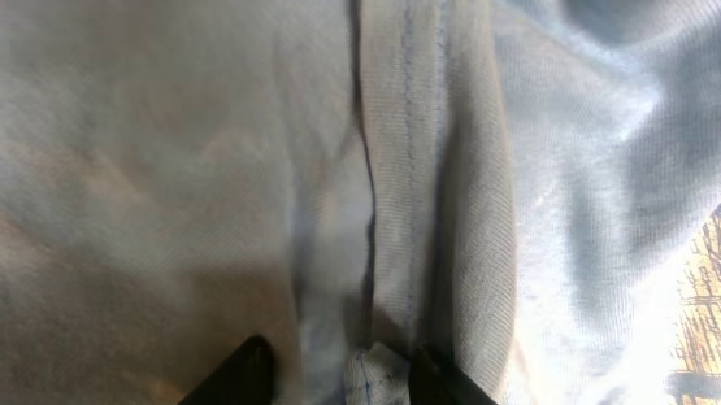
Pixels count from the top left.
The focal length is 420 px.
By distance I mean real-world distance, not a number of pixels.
(1) How far is point (13, 43) located from point (294, 369)? A rough figure will do.
Solution: Somewhere around 89 millimeters.
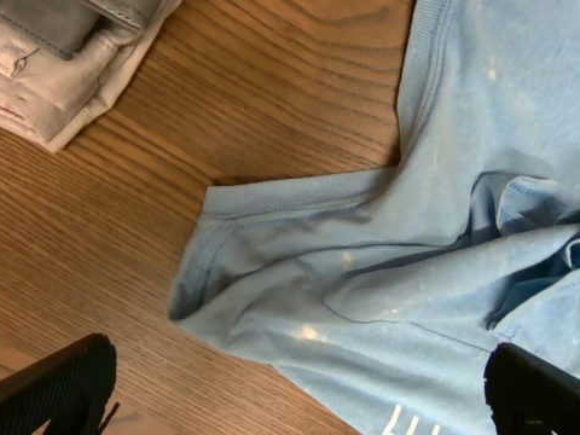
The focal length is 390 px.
(2) How far is point (170, 196) located from point (85, 241)? A rough figure will do.
Solution: Somewhere around 58 millimeters.
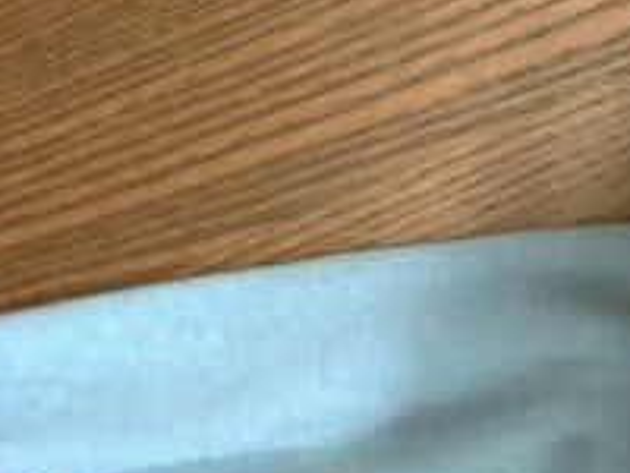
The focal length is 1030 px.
(3) How far is point (39, 23) located from point (190, 392)? A rough figure will do.
Solution: Somewhere around 94 millimeters.
